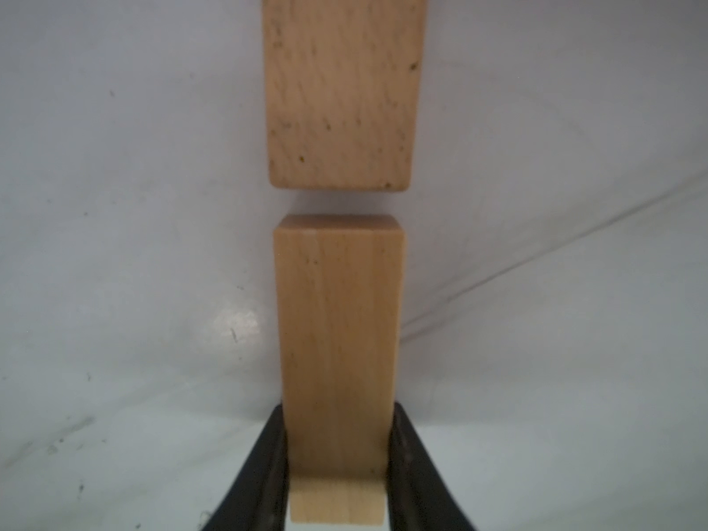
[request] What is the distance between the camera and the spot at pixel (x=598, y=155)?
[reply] 7.4 cm
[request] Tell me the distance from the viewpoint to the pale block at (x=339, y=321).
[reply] 6.8 cm
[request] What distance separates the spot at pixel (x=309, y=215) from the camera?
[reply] 7.6 cm
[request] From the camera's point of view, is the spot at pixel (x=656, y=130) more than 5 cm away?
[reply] yes
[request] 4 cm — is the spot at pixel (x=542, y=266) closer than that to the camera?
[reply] no
